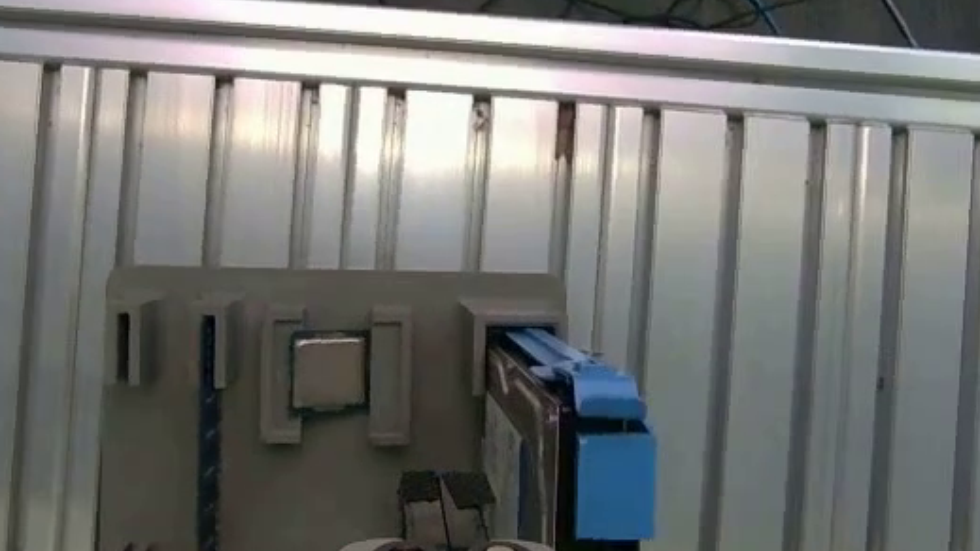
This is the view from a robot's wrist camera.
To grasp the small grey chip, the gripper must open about three centimetres.
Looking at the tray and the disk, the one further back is the tray.
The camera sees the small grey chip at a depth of thirty-three centimetres.
